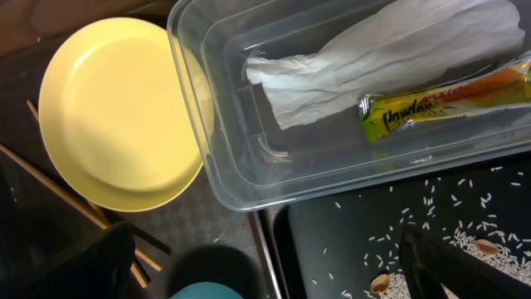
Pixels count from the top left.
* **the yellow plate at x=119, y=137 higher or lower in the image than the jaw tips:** higher
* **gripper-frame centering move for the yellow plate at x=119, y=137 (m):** left 0.152; down 0.035
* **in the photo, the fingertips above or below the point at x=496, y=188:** below
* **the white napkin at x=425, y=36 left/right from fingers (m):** right 0.126
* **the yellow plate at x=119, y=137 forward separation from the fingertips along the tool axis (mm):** 187
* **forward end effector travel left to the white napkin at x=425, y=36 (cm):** 15.5
